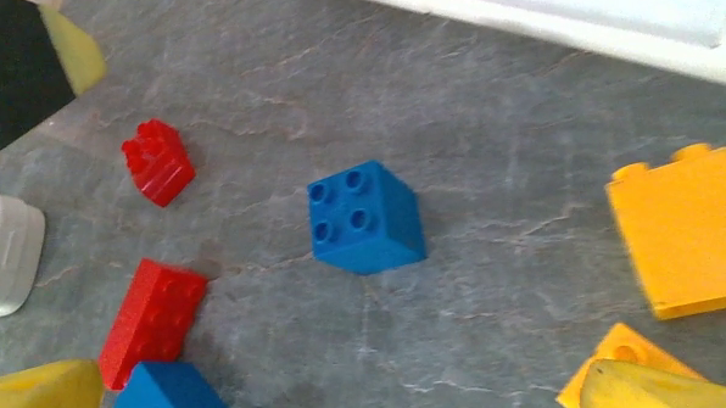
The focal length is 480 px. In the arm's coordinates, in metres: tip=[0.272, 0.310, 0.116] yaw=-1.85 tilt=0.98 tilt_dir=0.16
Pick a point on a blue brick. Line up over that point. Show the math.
Blue brick: at (364, 217)
Where the gripper would land: (490, 390)
Gap right in the image: about -0.026 m
Gap up in the image: about 0.059 m
Image right, in the arm's axes = (cos(yaw), sin(yaw)) = (cos(-1.85), sin(-1.85)) = (-0.276, -0.961)
Image up, in the arm's axes = (-sin(yaw), cos(yaw)) = (0.961, -0.276)
Move = gap right * image right + gap up * image up = -0.026 * (-0.276, -0.961) + 0.059 * (0.961, -0.276) = (0.064, 0.009) m
Goal = tip + move = (0.272, 0.310) + (0.064, 0.009) = (0.336, 0.319) m
Distance to move = sqrt(0.064^2 + 0.009^2) = 0.065 m
Lined up to begin with (within 0.02 m)? 0.065 >= 0.02, so no
